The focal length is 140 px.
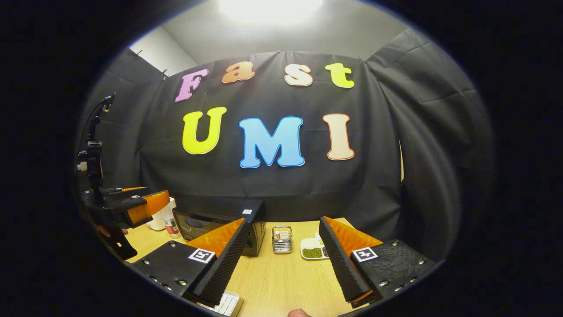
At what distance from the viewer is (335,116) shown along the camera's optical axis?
2.457 ft

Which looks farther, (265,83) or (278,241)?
(265,83)

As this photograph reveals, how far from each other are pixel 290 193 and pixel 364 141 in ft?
1.819

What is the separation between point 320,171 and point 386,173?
422 millimetres

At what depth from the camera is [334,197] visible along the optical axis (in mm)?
721

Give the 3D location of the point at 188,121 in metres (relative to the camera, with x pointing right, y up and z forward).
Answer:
(-0.622, 0.295, 0.740)

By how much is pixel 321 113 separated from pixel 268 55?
68.5cm

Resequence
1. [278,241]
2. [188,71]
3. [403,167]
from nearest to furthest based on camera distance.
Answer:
[278,241]
[403,167]
[188,71]

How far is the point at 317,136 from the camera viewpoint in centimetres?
74.5

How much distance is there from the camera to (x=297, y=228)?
62.3 centimetres

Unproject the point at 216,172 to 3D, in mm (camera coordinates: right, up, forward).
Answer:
(-381, -70, 741)

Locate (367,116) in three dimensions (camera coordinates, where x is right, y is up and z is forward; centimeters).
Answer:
(52.8, 32.2, 73.7)

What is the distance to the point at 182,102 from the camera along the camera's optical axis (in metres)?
0.747

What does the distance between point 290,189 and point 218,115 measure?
25.50 inches

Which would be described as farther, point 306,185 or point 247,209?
point 306,185

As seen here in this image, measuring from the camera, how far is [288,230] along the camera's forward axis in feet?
1.568

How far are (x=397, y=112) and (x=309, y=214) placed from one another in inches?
35.00

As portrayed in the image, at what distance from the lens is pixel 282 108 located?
2.479ft

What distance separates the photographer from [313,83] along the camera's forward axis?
768 mm

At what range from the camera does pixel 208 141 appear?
739 mm

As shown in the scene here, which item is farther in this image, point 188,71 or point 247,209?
point 188,71

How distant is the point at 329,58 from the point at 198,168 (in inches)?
51.82

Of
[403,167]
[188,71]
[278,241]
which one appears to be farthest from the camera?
[188,71]
